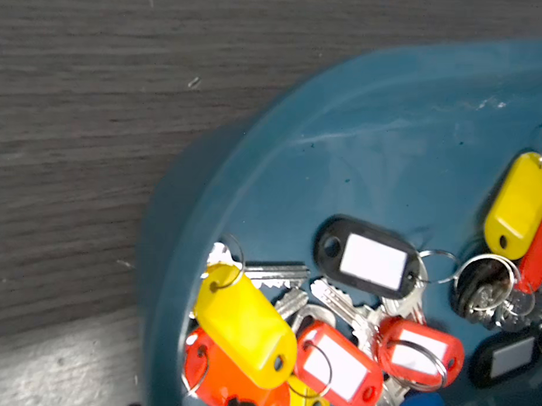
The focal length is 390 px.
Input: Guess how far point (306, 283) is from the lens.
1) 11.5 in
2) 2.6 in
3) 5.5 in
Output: 3
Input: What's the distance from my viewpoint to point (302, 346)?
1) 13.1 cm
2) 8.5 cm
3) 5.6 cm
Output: 1
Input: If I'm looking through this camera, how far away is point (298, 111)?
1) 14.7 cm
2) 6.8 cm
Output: 2
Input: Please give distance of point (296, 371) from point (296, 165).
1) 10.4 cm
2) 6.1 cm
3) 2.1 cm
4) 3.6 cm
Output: 2
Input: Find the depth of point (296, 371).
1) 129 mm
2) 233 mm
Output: 1
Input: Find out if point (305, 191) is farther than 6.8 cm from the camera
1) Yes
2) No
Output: 1
